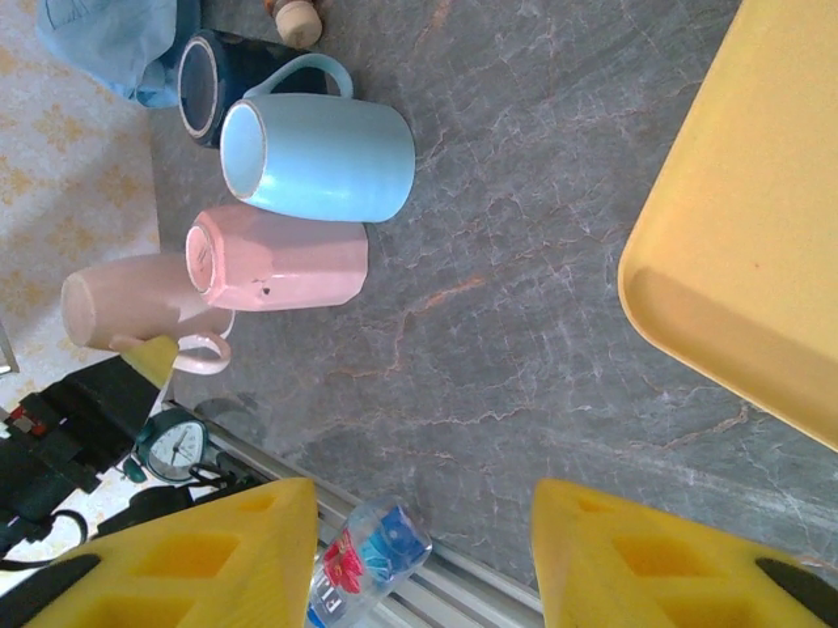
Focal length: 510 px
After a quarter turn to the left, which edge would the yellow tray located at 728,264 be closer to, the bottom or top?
Top.

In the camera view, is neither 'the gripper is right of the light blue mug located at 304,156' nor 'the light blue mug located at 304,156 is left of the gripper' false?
Yes.

